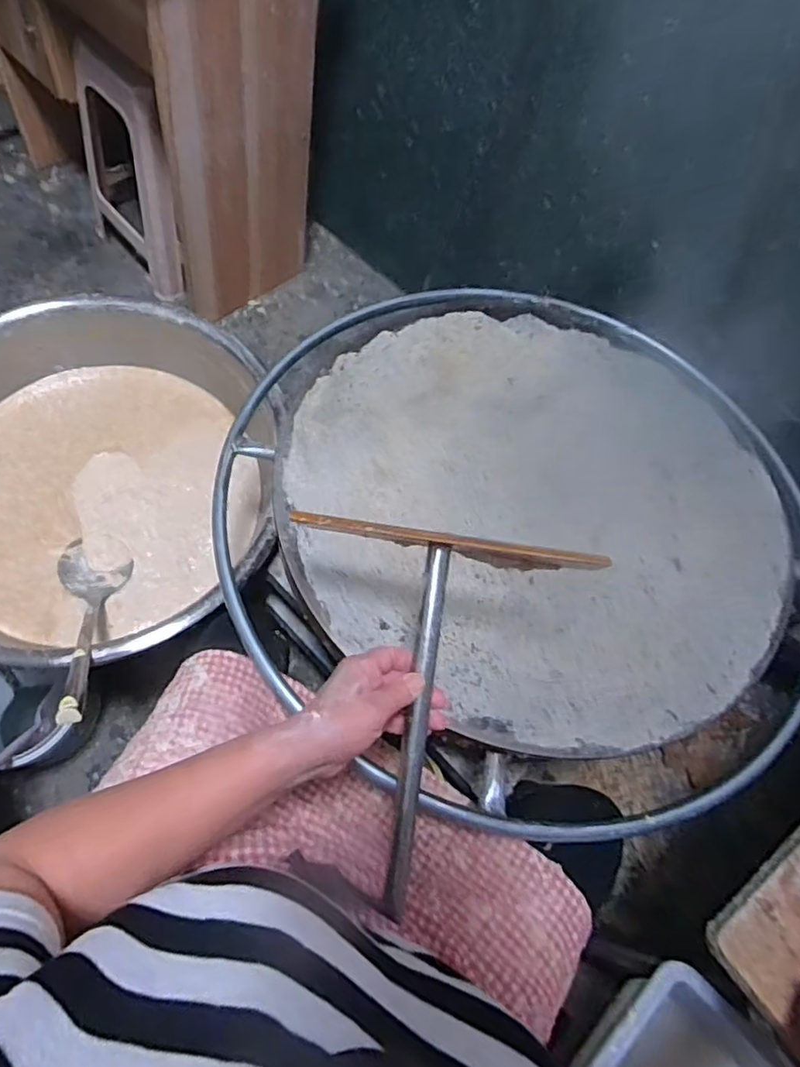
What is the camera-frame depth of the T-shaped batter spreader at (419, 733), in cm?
47.9
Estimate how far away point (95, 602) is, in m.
0.762
